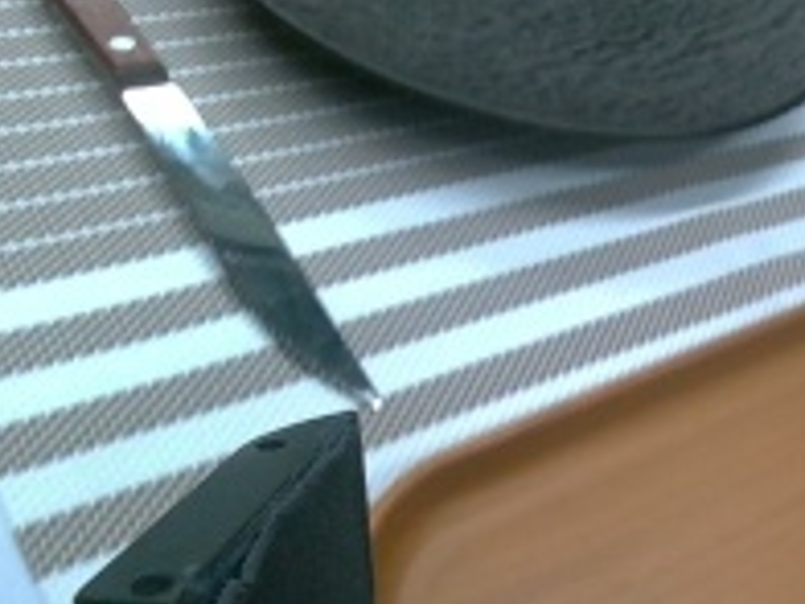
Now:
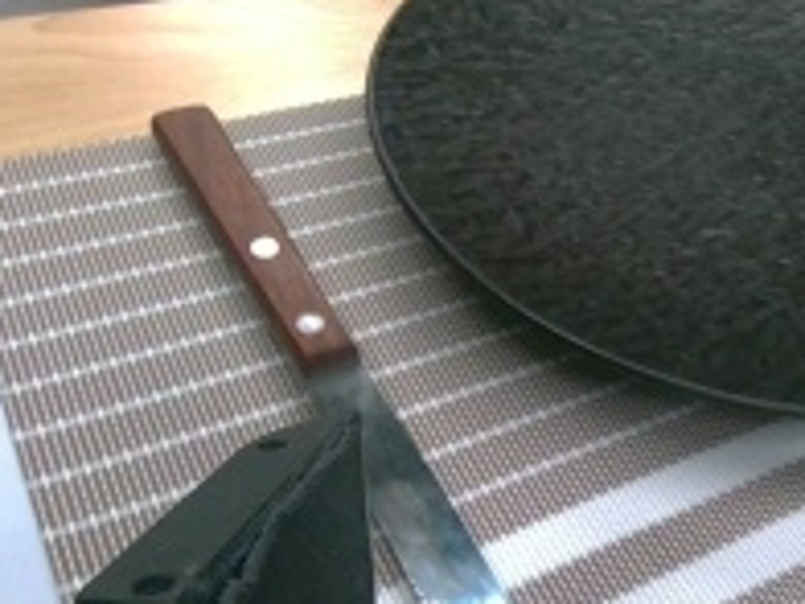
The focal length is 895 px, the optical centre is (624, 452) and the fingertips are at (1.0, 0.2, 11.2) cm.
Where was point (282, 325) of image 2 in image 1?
[96, 46]
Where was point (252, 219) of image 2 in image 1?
out of view
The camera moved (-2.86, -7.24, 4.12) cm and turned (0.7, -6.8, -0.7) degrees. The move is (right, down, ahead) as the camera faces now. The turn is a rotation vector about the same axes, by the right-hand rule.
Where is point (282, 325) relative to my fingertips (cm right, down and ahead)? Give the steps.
Same point in image 1: (96, 46)
Lens distortion: small
With the camera's turn undone = (96, 46) rotated by (-0.7, 6.8, 0.7) degrees = (237, 77)
Parallax in y = 77 - 325 = -248 px
Pixels from centre = 77 - 452 = -375 px
Depth = (focal length * move down - pixels from centre * move ahead) / parallax = (895 * (-7.24) - (-375) * 4.12) / (-248) = (-6479.8 - (-1545)) / (-248) = -4934.8 / (-248) = 19.9 cm
Right of the camera = (x - centre x) * depth / focal length = (282 - 624) * 19.9 / 895 = -7.6 cm
Down from the camera = (y - centre y) * depth / focal length = (325 - 452) * 19.9 / 895 = -2.8 cm
From the fingertips = (right, down, depth) - fingertips = (-7.6, -2.8, 19.9) - (1.0, 0.2, 11.2) = (-8.6, -3.0, 8.7) cm
Between the fingers? no
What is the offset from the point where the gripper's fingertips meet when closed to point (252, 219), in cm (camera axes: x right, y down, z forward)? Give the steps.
Same point in image 1: out of view, so can't triangulate
Depth by eye ~ 21.1 cm
Right of the camera = (x - centre x) * depth / focal length = (252 - 624) * 21.1 / 895 = -8.8 cm
Down from the camera = (y - centre y) * depth / focal length = (219 - 452) * 21.1 / 895 = -5.5 cm
From the fingertips = (right, down, depth) - fingertips = (-8.8, -5.5, 21.1) - (1.0, 0.2, 11.2) = (-9.8, -5.7, 9.9) cm
Between the fingers? no
